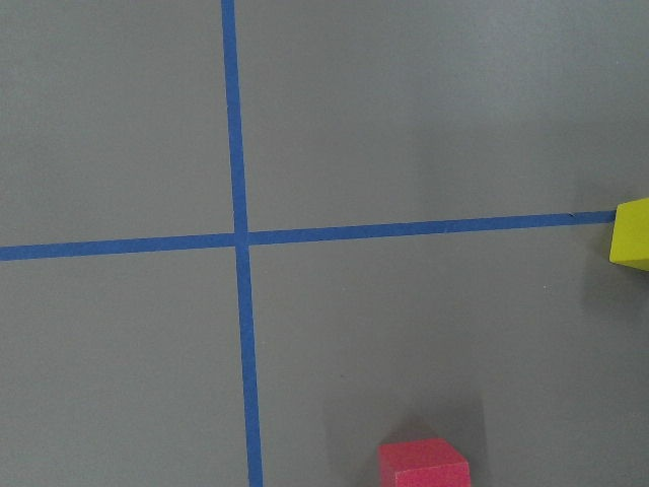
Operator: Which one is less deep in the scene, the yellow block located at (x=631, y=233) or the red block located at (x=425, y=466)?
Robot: the red block
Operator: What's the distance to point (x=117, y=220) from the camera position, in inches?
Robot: 13.6 in
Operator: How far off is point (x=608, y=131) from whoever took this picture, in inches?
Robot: 15.5 in
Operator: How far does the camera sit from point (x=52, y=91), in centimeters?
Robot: 34.6 cm
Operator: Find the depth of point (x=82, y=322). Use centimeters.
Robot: 33.7 cm
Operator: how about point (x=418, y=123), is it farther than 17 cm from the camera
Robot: yes
